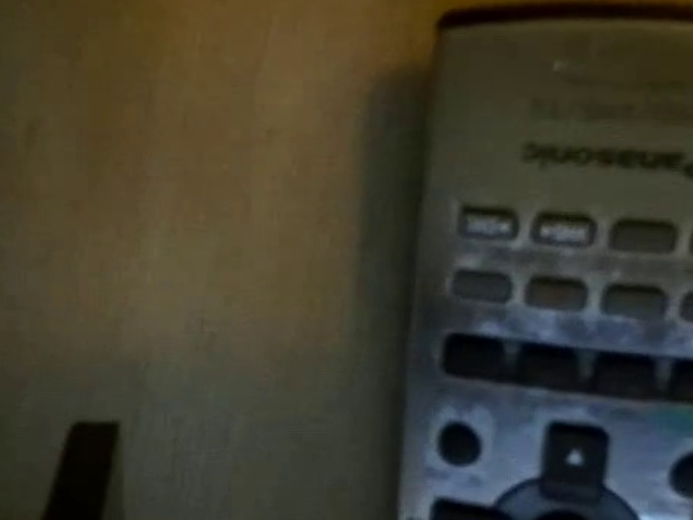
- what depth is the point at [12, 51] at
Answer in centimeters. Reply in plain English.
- The z-distance from the camera to the point at [12, 51] is 19.6 cm.
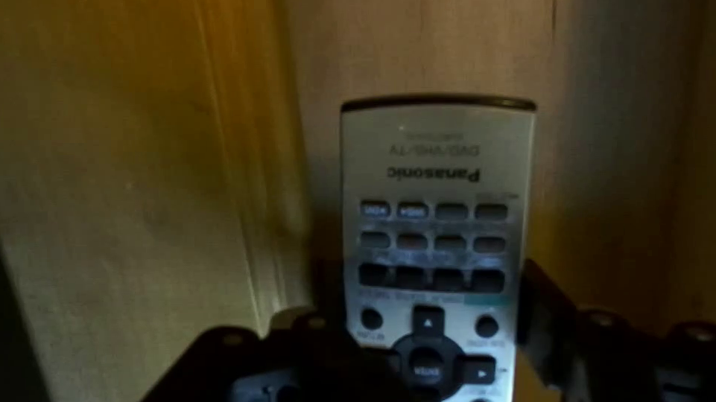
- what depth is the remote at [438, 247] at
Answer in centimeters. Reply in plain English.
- The z-distance from the camera to the remote at [438, 247] is 14.7 cm.
